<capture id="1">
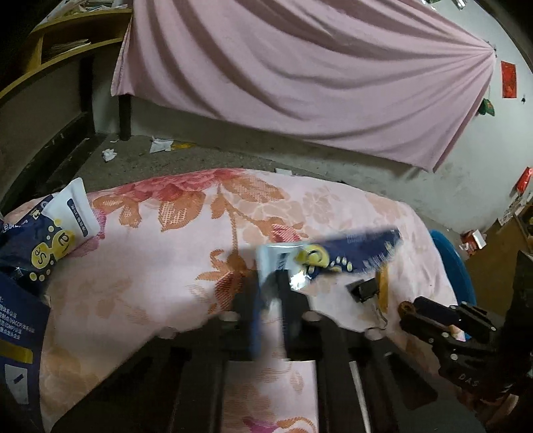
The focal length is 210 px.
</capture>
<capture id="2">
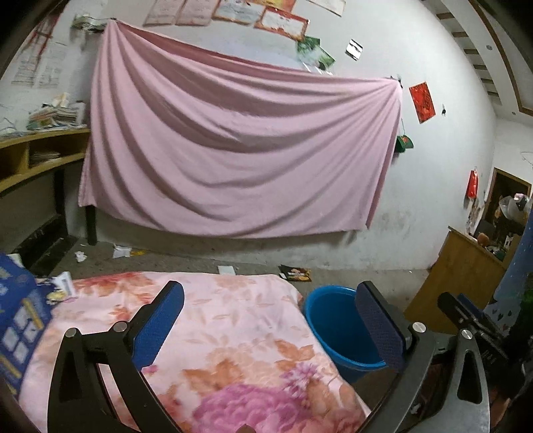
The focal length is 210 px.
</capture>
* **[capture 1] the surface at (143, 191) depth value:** 141 millimeters
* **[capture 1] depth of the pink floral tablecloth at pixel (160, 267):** 107 millimeters
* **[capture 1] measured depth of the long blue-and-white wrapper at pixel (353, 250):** 150 millimeters
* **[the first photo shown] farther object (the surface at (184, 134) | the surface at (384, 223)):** the surface at (184, 134)
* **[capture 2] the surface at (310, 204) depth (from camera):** 1158 millimeters
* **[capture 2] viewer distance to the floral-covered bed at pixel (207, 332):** 262 millimeters
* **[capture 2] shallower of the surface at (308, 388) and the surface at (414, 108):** the surface at (308, 388)
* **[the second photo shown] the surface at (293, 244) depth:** 1345 millimeters
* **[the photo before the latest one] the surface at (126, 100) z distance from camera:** 679 millimeters
